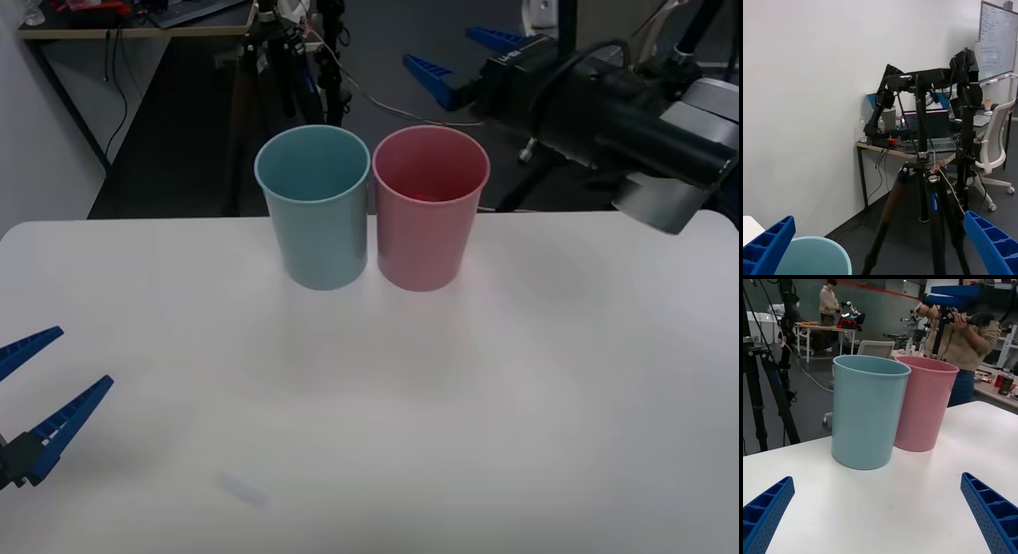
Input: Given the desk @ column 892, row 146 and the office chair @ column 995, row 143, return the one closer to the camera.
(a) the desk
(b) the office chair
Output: (a) the desk
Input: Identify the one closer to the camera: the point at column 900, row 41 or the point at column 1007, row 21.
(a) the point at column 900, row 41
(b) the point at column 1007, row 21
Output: (a) the point at column 900, row 41
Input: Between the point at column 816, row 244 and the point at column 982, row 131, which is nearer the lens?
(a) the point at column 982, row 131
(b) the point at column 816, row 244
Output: (b) the point at column 816, row 244
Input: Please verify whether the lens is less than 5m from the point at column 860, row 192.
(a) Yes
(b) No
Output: (a) Yes
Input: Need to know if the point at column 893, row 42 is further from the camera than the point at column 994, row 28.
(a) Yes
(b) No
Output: (b) No
